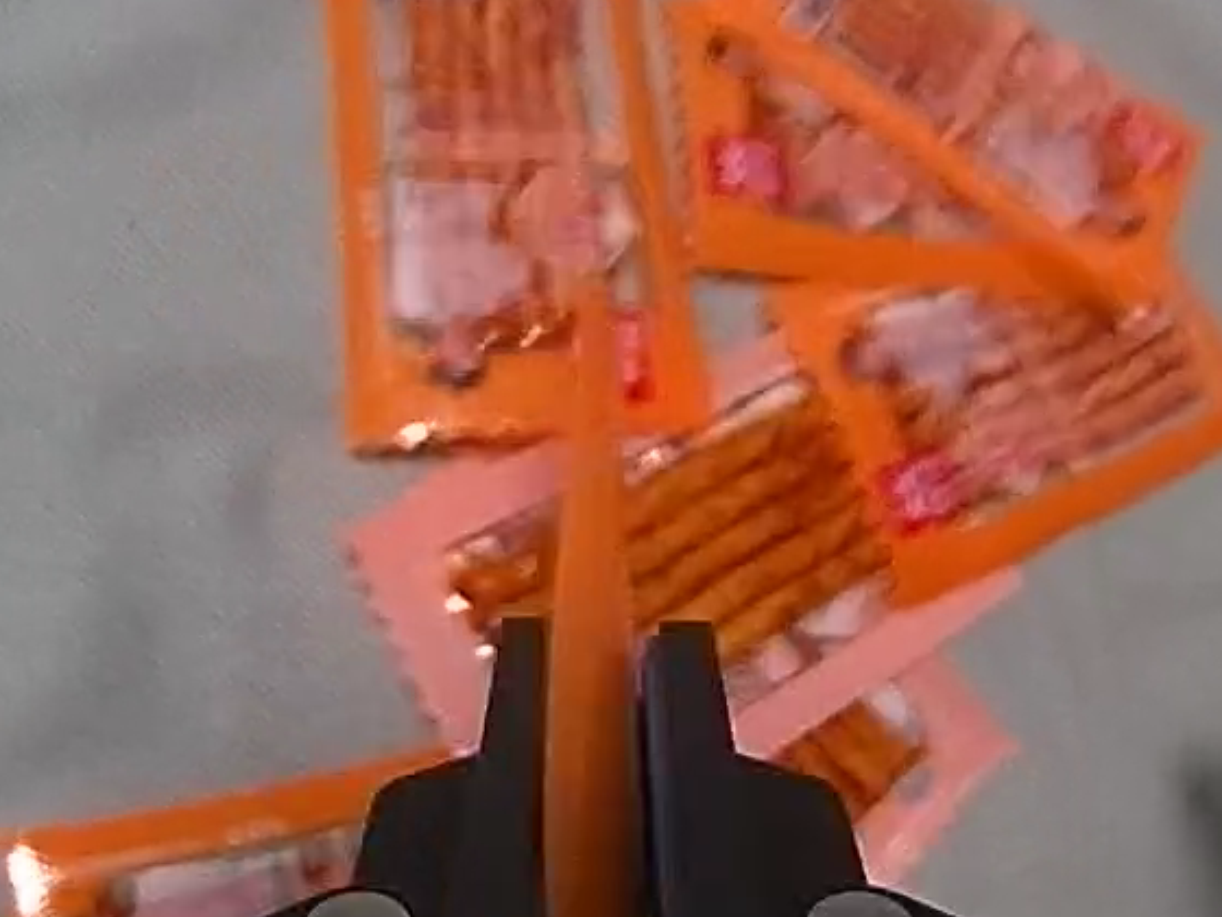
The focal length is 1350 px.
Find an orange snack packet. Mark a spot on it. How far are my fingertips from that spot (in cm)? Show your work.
Where the fingertips would meet: pixel (602, 670), depth ≈ 13.1 cm
Orange snack packet: pixel (496, 134), depth ≈ 24.6 cm
Forward = object depth - fingertip depth = 24.6 - 13.1 = 11.5 cm
Right of the fingertips ≈ -2.0 cm
Down from the fingertips ≈ -6.8 cm
Total distance = √(forward² + right² + down²) = √(11.5² + (-2.0)² + (-6.8)²) = 13.5 cm
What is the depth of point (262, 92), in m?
0.235
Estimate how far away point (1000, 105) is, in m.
0.286
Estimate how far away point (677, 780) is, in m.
0.096
